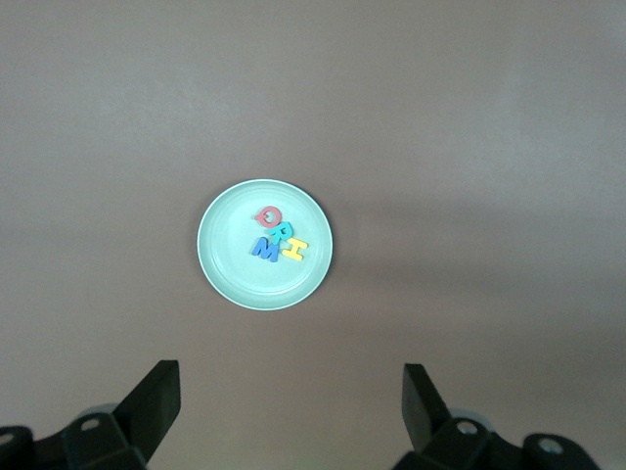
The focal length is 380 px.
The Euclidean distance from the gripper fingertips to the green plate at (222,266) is 0.436 m.
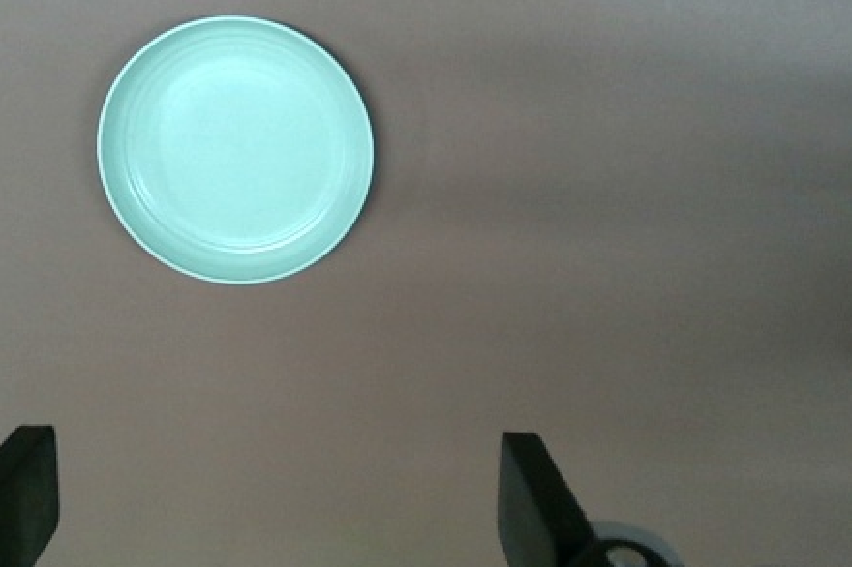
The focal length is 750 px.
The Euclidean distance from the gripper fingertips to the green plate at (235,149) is 0.411 m.
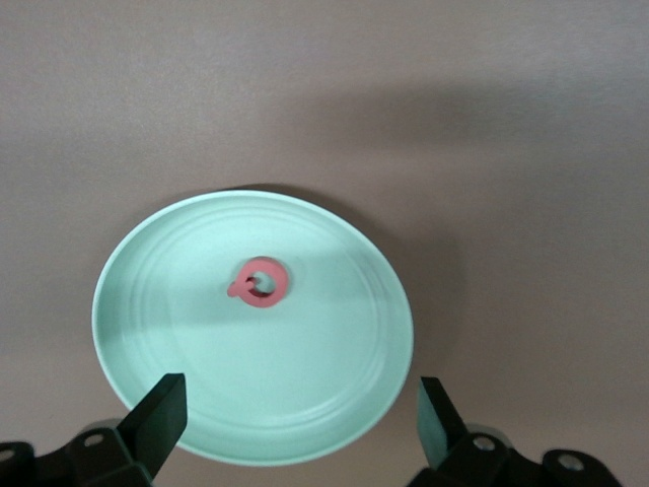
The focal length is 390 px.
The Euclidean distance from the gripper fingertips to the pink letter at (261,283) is 0.103 m.
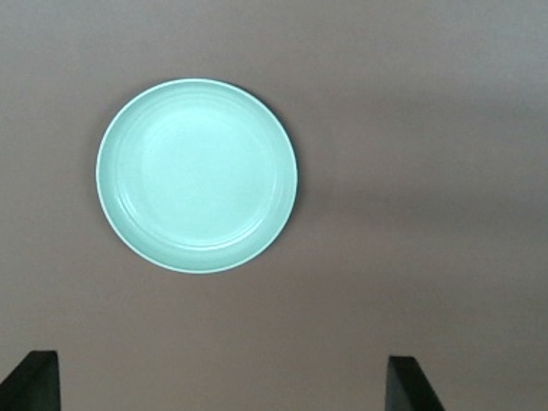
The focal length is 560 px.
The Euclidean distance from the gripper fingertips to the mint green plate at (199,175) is 0.414 m.
